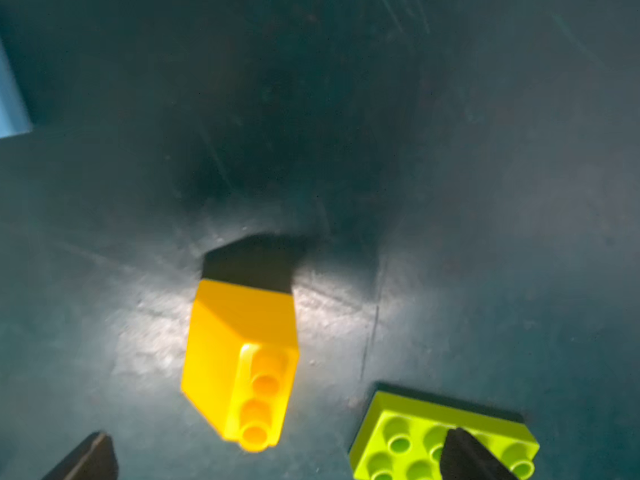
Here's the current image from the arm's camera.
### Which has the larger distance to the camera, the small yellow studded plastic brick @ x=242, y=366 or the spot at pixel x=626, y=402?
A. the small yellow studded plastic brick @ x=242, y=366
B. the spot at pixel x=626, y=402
B. the spot at pixel x=626, y=402

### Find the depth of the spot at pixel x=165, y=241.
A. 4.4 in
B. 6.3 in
A. 4.4 in

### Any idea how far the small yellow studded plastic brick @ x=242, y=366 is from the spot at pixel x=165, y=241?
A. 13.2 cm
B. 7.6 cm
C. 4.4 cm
C. 4.4 cm

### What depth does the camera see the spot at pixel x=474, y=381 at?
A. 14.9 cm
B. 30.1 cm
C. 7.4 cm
A. 14.9 cm

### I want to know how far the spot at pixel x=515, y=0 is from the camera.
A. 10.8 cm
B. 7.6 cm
A. 10.8 cm

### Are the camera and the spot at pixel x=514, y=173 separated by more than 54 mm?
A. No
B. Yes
B. Yes

